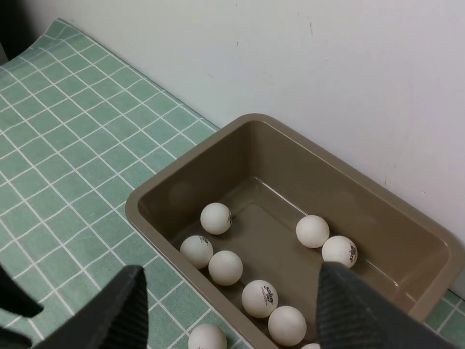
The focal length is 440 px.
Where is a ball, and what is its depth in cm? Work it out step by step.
Location: (225, 263)
Edges: (225, 250), (225, 285)
Span in pixels = 285 - 250 = 35 px
Actual span: about 4.1 cm
Depth = focal length * actual span / span in pixels = 440 * 4.1 / 35 = 51.5 cm
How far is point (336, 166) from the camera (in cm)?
51.5
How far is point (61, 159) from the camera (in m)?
0.669
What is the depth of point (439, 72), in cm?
37.2
